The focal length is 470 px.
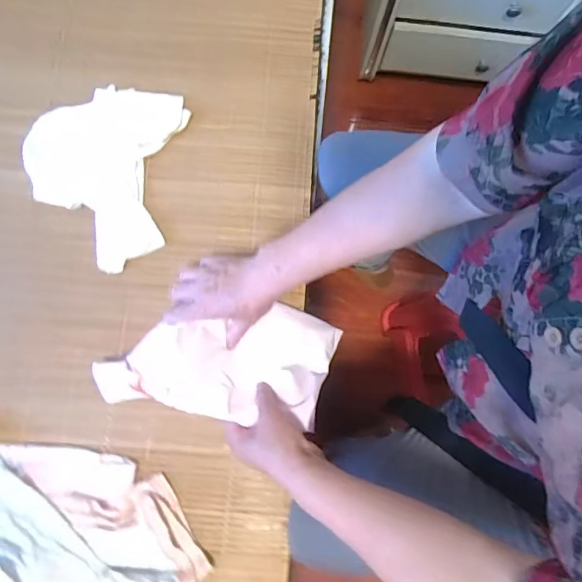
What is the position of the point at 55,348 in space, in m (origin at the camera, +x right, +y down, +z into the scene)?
(-0.286, 0.069, 0.585)

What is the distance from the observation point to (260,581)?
0.532m

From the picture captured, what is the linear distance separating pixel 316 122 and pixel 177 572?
1.875 ft

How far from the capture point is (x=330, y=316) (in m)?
1.031

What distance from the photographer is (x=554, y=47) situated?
0.263 meters

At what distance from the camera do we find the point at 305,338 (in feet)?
1.897

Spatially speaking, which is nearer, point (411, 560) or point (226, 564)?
point (411, 560)

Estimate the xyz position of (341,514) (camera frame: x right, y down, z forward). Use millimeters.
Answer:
(42, 185, 404)

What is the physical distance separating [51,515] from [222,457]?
0.190 meters

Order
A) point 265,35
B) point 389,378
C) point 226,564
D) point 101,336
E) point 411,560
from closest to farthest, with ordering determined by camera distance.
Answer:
point 411,560
point 226,564
point 101,336
point 265,35
point 389,378

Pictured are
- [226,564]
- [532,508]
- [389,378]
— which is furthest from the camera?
[389,378]

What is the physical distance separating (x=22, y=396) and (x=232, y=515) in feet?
0.926

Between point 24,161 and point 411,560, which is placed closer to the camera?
point 411,560

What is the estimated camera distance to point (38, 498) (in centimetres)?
54.0

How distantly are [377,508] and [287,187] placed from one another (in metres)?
0.395

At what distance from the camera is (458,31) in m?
0.889

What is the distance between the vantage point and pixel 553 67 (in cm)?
26.2

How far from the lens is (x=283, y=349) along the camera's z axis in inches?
22.50

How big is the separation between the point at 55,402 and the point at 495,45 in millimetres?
982

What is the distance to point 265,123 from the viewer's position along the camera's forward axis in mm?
638

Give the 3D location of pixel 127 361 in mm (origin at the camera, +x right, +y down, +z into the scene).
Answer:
(-184, 78, 543)

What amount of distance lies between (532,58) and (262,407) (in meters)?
0.395

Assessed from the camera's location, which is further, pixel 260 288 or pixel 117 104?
pixel 117 104
